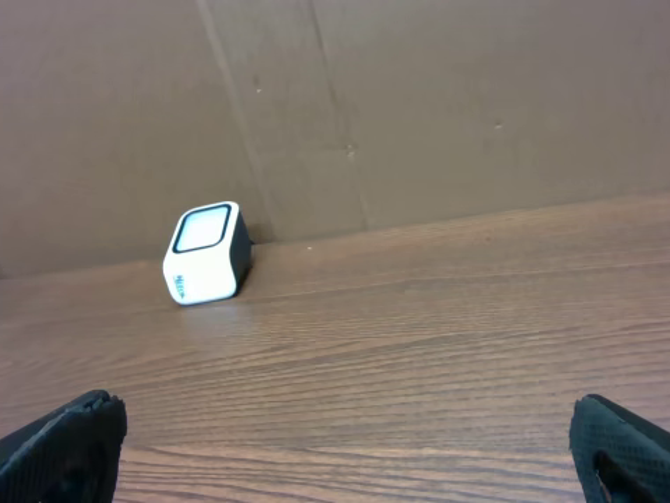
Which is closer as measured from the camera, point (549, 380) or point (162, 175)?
point (549, 380)

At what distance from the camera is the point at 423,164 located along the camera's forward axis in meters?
0.600

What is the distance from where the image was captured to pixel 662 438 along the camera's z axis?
6.9 centimetres

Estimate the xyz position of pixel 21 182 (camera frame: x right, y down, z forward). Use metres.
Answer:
(-0.545, -0.121, 0.809)

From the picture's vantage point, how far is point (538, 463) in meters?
0.269

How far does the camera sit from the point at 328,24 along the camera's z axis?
21.50 inches

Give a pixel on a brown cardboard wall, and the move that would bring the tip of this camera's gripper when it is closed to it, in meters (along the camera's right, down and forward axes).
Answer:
[473,97], offset (0.166, -0.224, 0.451)

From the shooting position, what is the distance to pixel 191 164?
69.1 centimetres

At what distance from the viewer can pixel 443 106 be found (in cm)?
56.0

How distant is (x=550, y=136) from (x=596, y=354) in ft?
1.024

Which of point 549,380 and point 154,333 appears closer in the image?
point 549,380

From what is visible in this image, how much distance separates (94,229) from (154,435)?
54.2cm

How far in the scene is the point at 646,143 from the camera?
0.521 metres

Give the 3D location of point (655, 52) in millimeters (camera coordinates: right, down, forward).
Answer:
(354, -220, 478)

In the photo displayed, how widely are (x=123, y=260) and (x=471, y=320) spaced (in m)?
0.655

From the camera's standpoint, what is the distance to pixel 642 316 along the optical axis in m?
0.356

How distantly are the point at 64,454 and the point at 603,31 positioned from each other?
59.7 cm

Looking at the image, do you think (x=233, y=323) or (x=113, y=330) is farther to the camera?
(x=113, y=330)

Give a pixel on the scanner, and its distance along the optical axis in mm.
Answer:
[205, 252], 566 mm
